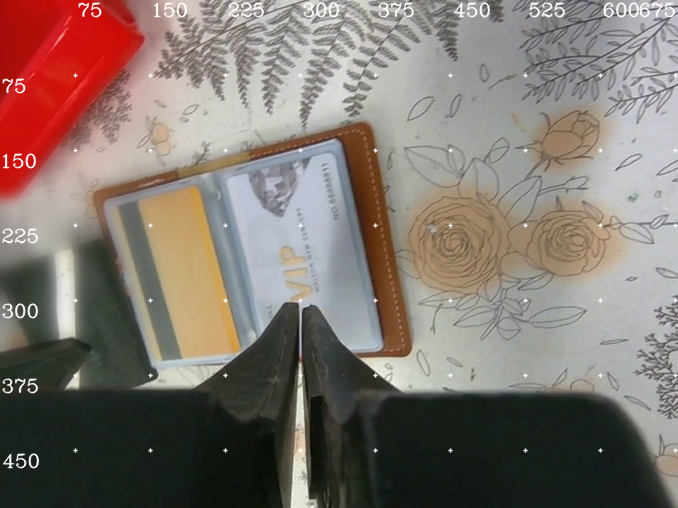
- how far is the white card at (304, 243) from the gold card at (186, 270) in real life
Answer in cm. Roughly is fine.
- 6 cm.
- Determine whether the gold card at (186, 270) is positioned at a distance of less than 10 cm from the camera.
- No.
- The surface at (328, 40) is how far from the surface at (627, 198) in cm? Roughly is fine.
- 13 cm.
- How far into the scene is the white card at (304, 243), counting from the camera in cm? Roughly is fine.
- 20 cm.
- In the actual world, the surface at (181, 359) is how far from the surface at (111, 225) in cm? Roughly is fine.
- 8 cm.
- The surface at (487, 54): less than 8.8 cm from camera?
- No.
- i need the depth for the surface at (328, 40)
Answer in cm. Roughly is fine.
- 19 cm.
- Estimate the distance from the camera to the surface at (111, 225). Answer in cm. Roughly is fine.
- 23 cm.
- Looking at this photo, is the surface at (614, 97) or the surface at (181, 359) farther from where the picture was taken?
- The surface at (181, 359).
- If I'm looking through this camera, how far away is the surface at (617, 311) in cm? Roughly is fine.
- 18 cm.
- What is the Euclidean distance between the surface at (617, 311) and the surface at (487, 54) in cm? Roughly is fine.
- 11 cm.
